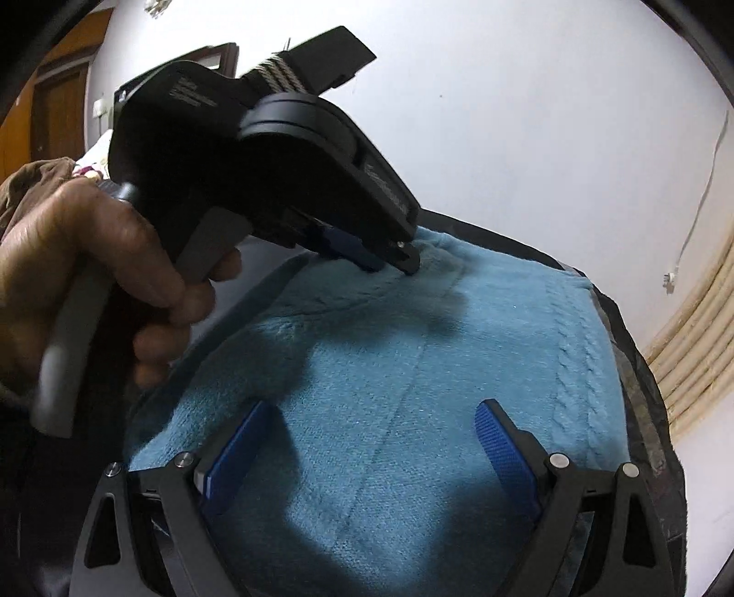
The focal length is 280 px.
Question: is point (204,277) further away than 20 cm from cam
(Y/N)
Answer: N

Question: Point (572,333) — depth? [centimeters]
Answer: Approximately 14.7 cm

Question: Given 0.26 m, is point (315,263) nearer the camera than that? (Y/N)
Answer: Y

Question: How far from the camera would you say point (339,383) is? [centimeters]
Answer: Approximately 12.3 cm

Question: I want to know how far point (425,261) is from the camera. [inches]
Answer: Approximately 7.9 in

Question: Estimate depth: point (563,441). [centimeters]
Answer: Approximately 10.0 cm

